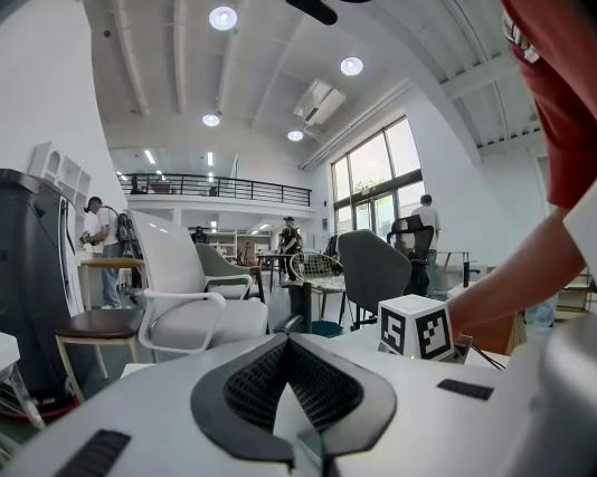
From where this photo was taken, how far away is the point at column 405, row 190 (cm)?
About 401.2 centimetres.
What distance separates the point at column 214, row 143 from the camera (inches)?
About 211.1 inches.
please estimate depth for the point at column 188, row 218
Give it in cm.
About 561.2 centimetres.
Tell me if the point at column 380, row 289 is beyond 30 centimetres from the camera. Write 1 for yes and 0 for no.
1
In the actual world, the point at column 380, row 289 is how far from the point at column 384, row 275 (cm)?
About 8.4 centimetres.
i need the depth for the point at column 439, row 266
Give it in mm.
About 2923 millimetres.
